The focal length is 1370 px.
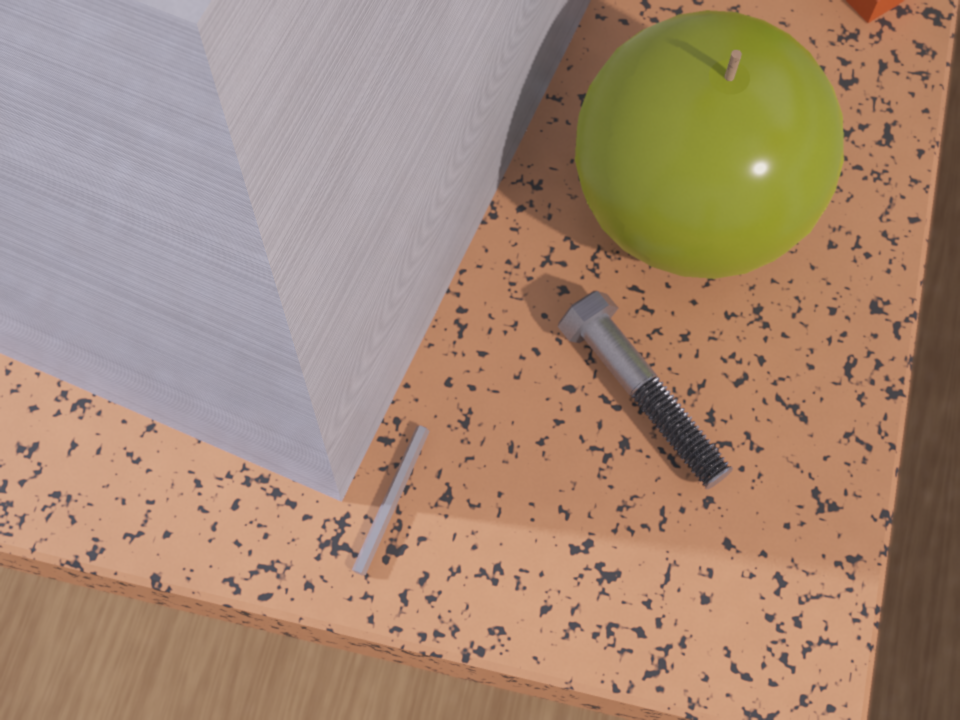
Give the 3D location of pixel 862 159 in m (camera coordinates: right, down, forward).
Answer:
(0.119, -0.062, 0.423)

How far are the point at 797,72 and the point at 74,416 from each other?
22.1 cm

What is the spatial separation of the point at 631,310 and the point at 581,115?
60mm

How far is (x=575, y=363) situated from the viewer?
0.397m

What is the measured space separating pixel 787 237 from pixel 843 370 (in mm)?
51

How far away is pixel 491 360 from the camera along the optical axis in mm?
397

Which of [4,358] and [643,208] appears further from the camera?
[4,358]

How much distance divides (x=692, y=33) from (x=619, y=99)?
26 mm

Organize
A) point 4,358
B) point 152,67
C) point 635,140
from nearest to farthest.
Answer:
1. point 152,67
2. point 635,140
3. point 4,358

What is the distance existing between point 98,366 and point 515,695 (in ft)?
2.232

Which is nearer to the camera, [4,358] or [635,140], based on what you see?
[635,140]

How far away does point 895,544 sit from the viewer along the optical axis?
1.030m

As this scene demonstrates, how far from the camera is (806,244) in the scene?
41.2 cm

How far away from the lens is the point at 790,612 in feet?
1.214

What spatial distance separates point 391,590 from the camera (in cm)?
37.1

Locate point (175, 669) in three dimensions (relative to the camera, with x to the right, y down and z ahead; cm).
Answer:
(-22.1, 22.4, 99.0)

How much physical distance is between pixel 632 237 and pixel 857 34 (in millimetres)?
127

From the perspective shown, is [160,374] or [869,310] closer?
[160,374]

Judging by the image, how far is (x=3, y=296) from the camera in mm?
339

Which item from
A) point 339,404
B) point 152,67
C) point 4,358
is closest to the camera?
point 152,67

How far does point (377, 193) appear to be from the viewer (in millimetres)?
291

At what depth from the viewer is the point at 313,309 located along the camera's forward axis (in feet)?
0.917

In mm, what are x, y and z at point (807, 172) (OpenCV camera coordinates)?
(86, -49, 357)
